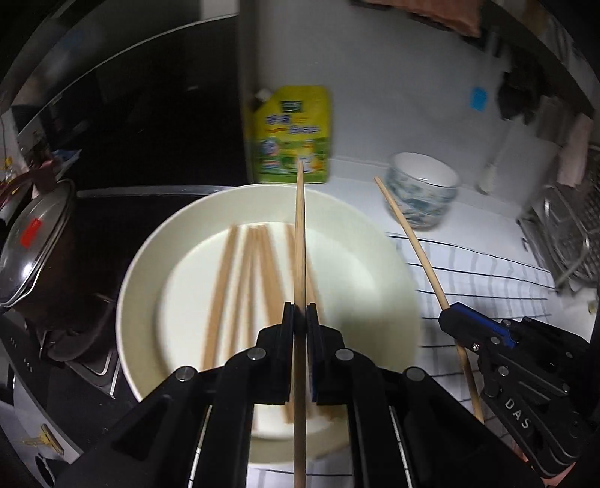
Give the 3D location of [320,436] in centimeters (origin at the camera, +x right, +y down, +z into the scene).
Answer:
(1.7, 15.6, 14.8)

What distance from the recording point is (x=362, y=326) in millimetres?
232

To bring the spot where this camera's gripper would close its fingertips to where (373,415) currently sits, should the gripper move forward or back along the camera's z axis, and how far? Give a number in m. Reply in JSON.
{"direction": "back", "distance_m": 0.083}

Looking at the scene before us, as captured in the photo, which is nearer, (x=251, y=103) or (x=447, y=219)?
(x=251, y=103)

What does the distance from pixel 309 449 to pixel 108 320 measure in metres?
0.252

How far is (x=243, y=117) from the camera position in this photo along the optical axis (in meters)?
0.279

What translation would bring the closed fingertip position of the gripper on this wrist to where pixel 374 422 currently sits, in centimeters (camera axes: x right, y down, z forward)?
(2.0, 0.9, -8.5)

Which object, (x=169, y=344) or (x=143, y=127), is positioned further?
(x=143, y=127)

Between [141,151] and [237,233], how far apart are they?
0.268 metres

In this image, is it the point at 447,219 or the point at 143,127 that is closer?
the point at 143,127

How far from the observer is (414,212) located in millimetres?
303

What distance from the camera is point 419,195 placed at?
0.919ft

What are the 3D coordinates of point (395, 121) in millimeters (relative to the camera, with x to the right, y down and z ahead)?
(164, -224, 326)

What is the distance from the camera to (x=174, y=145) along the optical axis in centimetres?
31.3

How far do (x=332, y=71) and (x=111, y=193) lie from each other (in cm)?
52.4

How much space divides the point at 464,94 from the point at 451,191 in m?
0.200

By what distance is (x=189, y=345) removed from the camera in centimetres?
20.7

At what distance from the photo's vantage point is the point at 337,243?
0.965ft

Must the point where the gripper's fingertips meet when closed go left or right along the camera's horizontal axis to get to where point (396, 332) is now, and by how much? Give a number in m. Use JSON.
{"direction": "right", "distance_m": 0.097}

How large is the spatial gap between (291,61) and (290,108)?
84mm

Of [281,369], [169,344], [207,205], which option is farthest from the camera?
[207,205]

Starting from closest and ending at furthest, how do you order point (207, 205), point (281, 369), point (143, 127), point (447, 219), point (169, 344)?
point (281, 369) → point (169, 344) → point (207, 205) → point (143, 127) → point (447, 219)

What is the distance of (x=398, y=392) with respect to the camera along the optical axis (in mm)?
62

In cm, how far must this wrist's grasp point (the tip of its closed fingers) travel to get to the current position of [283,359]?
5.4

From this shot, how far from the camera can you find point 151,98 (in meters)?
0.240

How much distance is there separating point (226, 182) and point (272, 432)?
1.214ft

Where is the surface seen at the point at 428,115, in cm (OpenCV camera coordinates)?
(22.2, -23.7, 30.0)
